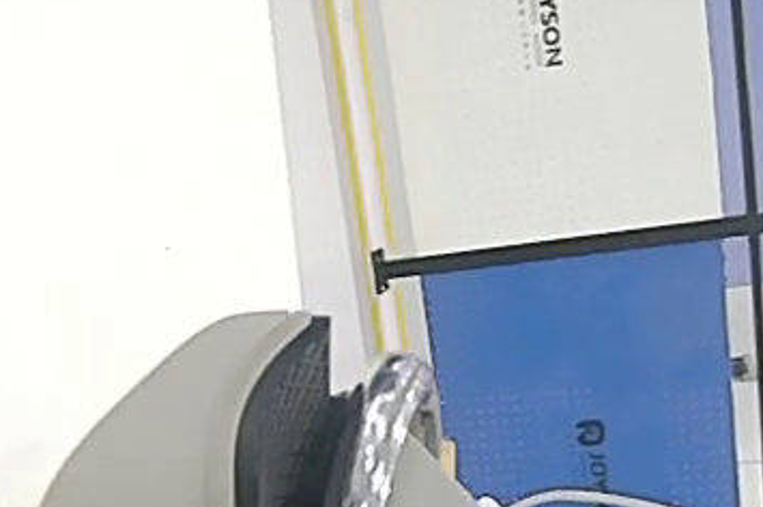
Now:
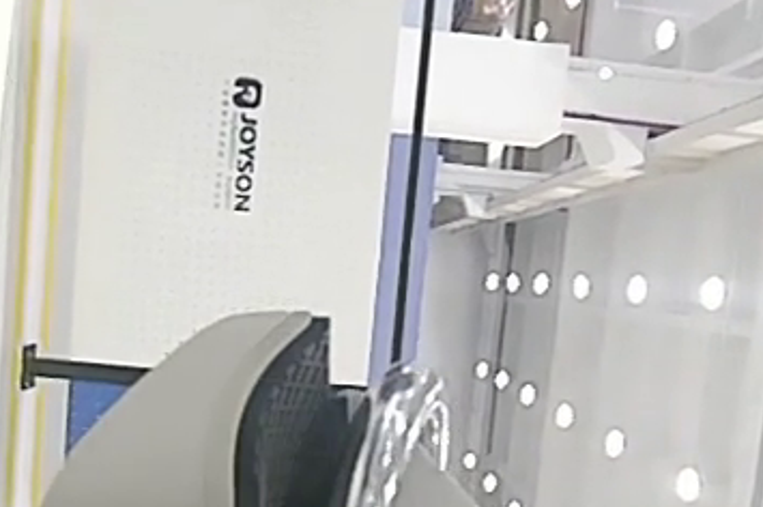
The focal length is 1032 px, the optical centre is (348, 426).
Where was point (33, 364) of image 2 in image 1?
[383, 267]
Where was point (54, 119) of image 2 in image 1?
[354, 25]
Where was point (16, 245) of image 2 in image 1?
[344, 159]
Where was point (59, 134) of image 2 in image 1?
[361, 39]
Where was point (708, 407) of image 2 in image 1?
out of view
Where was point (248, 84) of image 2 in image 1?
out of view
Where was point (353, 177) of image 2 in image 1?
out of view
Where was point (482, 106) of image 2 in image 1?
out of view
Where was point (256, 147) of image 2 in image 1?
out of view
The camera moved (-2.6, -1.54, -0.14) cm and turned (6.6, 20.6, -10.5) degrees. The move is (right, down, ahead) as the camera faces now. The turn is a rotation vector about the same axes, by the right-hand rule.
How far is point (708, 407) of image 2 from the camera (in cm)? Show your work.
In image 1: out of view, so can't triangulate
Depth ≈ 940.9 cm
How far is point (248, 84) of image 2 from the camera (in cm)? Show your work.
In image 1: out of view, so can't triangulate
Depth ≈ 317.0 cm
